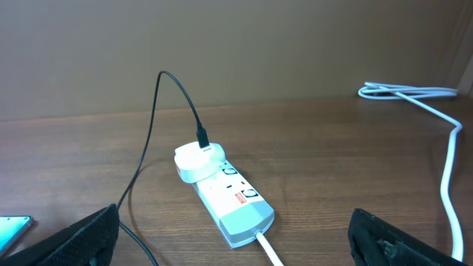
<question>need the TCP aimed at the phone, camera frame up or down?</question>
<answer>down</answer>
<question>How far away along the pointing direction is the phone from the gripper fingertips?</question>
<answer>16 centimetres</answer>
<question>What lateral correction lines the TCP up with the phone?</question>
<answer>29 centimetres left</answer>
